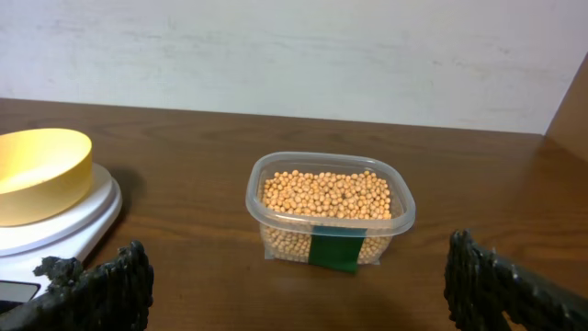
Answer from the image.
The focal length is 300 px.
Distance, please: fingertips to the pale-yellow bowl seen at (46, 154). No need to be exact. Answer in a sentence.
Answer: The distance from the fingertips to the pale-yellow bowl seen at (46, 154) is 36 cm.
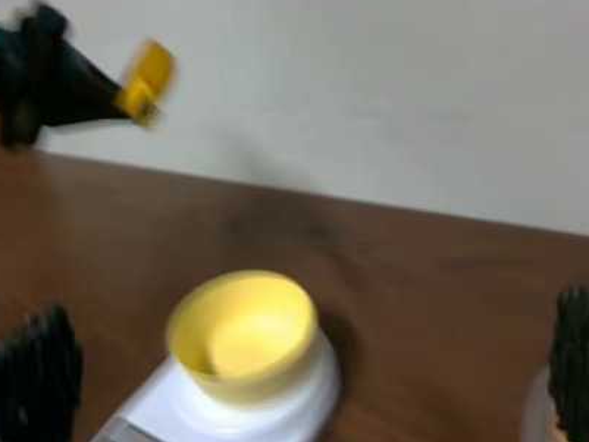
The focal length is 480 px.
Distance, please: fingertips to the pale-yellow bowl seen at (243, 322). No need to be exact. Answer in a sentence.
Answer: The distance from the fingertips to the pale-yellow bowl seen at (243, 322) is 37 cm.
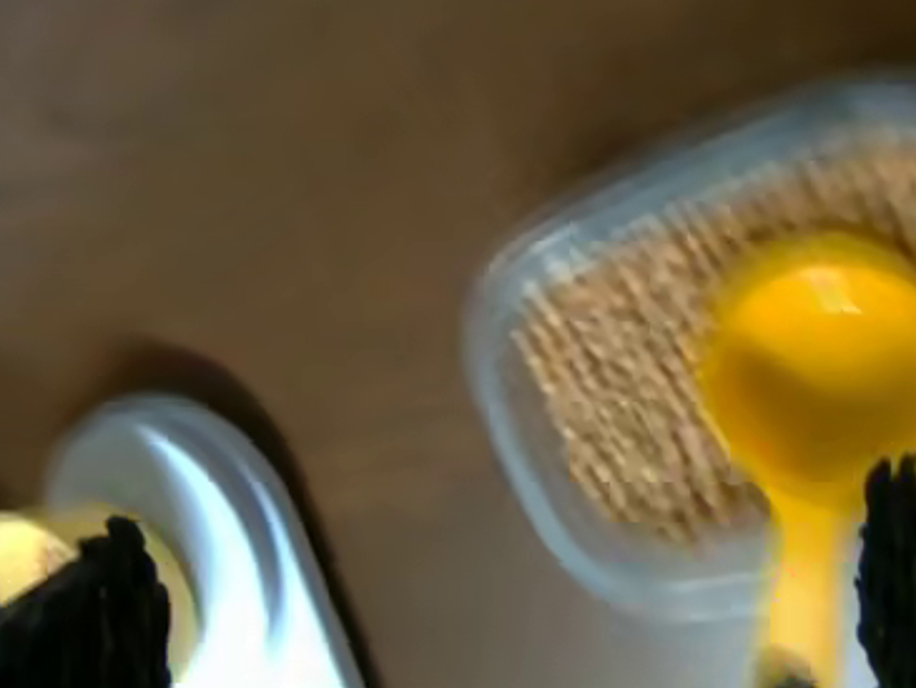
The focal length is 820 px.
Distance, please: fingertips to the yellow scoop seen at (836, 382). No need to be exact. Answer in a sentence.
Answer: The distance from the fingertips to the yellow scoop seen at (836, 382) is 16 cm.
